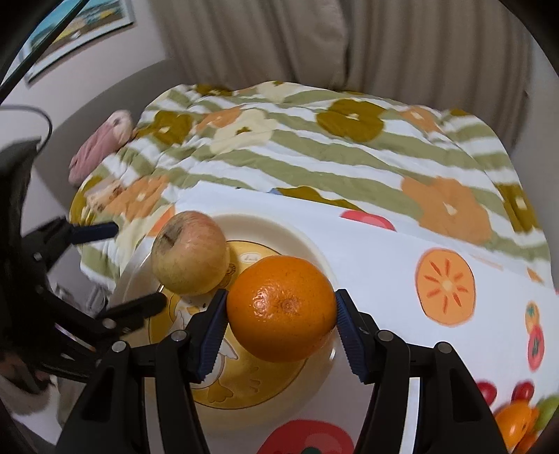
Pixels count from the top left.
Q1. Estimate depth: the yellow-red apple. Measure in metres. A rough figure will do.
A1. 0.15 metres

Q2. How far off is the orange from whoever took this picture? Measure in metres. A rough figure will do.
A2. 0.09 metres

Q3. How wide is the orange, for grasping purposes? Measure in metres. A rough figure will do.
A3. 0.05 metres

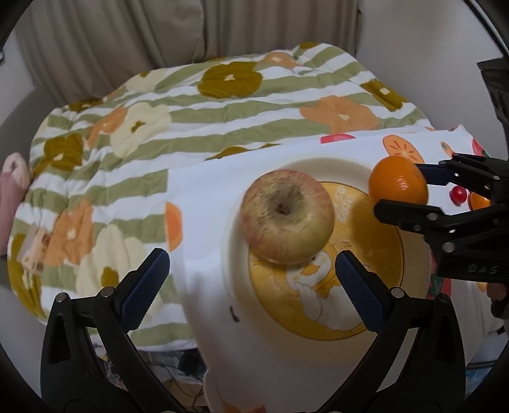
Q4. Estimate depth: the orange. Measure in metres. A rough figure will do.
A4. 0.12 metres

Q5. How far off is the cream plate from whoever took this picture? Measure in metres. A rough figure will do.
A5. 0.20 metres

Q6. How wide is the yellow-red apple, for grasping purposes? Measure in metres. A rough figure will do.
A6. 0.07 metres

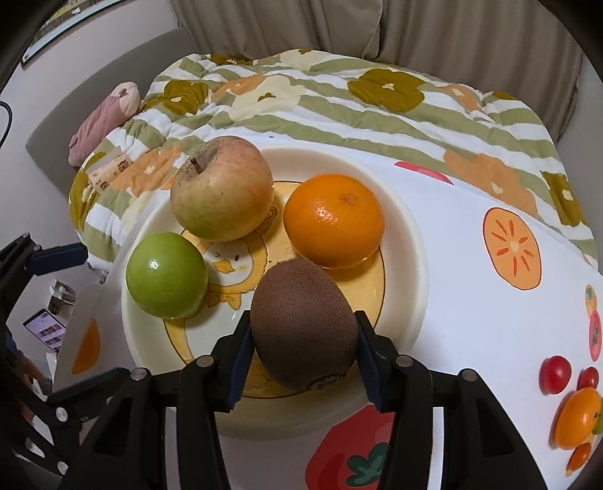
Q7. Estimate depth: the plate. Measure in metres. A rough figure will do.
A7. 0.12 metres

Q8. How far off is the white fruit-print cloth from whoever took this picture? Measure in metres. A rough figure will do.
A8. 0.12 metres

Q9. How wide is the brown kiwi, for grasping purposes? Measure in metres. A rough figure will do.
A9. 0.05 metres

